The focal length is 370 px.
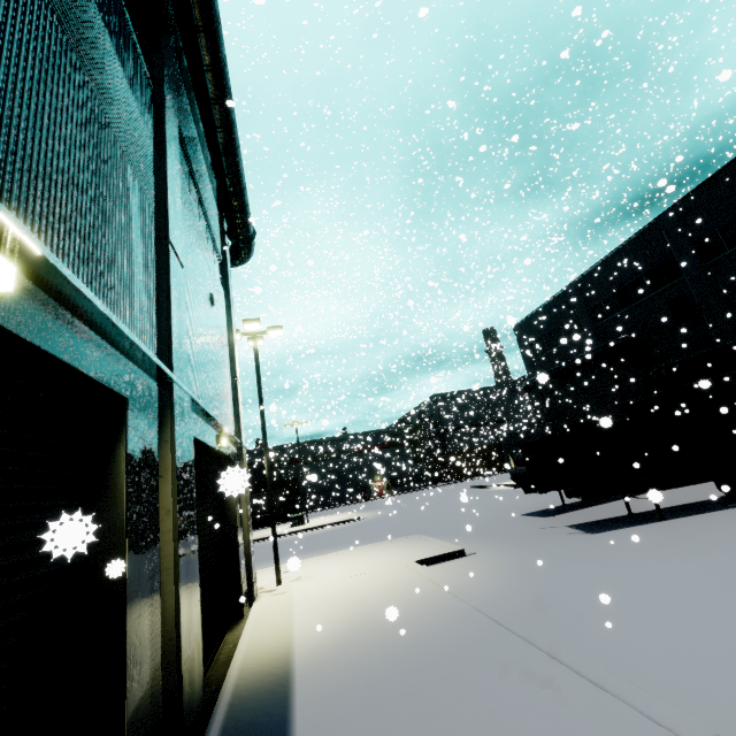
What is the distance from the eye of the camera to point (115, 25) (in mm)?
5430

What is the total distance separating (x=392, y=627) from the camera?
24.9 feet

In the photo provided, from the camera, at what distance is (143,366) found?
4.72 metres

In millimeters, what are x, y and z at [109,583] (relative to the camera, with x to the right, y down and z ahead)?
(-2614, 2184, 3727)

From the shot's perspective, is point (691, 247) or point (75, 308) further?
point (691, 247)

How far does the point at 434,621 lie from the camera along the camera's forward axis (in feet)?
24.6

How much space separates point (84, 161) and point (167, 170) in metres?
3.10

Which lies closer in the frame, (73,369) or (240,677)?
(73,369)

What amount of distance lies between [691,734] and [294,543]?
81.4 ft

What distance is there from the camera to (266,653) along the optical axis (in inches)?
295

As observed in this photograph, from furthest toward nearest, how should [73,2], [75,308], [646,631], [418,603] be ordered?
[418,603]
[646,631]
[73,2]
[75,308]

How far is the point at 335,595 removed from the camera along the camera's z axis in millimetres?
10609

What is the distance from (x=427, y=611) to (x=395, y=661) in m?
2.17

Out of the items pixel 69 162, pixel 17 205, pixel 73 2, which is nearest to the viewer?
pixel 17 205

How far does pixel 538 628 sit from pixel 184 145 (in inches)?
548

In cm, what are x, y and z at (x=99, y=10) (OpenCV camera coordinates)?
(-355, -472, 486)

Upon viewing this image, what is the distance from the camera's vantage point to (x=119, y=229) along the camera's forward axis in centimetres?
466

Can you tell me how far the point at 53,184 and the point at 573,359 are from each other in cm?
3205

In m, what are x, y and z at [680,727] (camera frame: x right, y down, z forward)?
(3.17, 3.65, 3.73)

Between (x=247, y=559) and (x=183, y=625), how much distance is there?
25.7ft

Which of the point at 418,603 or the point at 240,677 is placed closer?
the point at 240,677

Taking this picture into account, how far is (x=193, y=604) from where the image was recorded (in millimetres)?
5227

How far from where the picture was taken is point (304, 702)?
5492mm
